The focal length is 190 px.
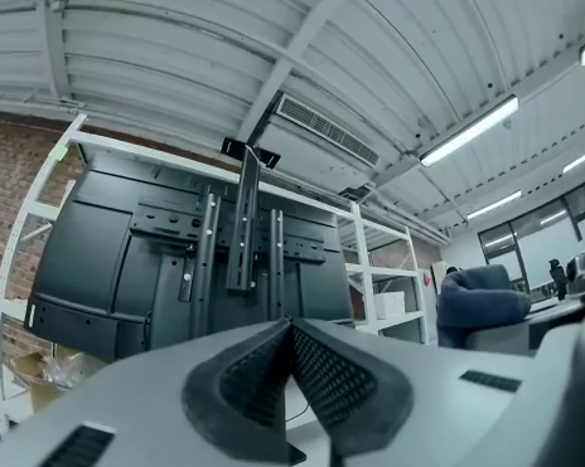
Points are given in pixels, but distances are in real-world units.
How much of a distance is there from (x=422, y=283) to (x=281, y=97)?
2.412 meters

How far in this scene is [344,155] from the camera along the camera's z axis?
181.7 cm

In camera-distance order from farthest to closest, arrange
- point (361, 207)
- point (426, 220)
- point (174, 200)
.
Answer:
point (426, 220) → point (361, 207) → point (174, 200)

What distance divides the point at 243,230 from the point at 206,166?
521mm

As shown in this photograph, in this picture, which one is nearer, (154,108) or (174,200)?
(174,200)

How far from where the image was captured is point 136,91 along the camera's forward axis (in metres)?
1.203

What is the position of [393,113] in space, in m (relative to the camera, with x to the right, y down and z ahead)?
(1.050, -1.218, 1.618)

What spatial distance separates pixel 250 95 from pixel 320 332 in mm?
1923

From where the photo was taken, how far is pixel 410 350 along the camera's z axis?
0.218 feet

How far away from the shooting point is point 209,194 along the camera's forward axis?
533mm

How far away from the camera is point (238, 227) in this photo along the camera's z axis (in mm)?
589

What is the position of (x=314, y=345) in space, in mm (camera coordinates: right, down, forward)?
(11, 56, 88)

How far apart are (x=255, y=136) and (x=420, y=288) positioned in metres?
2.323

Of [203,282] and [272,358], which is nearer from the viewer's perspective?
[272,358]

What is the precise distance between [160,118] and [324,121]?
162.6 centimetres

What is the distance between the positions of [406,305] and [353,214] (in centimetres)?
127.4

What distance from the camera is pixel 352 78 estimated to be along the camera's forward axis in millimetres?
1325

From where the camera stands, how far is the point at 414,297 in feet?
6.029

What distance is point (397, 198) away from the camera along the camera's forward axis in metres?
3.007

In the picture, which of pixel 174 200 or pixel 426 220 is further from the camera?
pixel 426 220

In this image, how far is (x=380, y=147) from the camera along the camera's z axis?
2042mm

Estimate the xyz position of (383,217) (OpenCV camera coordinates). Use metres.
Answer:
(1.403, -0.244, 2.759)

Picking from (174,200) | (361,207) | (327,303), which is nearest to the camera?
(174,200)
